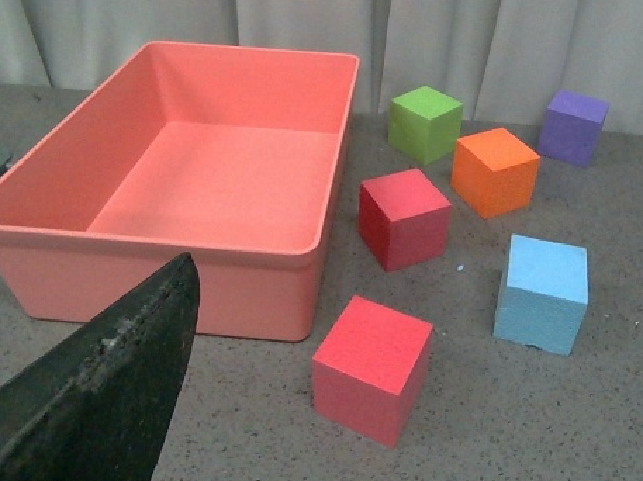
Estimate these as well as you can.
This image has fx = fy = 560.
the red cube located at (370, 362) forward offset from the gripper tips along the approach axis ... 0.16 m
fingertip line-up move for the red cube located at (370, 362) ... 0.01 m left; 0.20 m down
